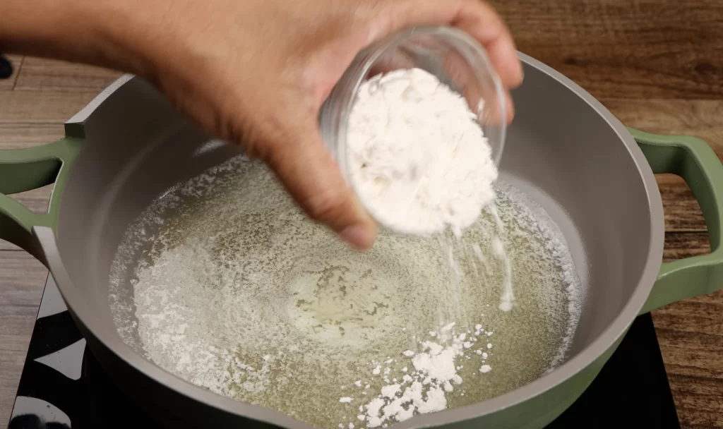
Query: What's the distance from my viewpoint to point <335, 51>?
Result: About 0.455 m.
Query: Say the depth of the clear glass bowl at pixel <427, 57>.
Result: About 0.497 m.
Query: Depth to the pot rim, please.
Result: About 0.379 m.
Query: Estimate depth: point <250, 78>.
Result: About 0.418 m.
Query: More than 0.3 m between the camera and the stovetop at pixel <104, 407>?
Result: Yes.
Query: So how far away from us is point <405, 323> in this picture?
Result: About 0.491 m.
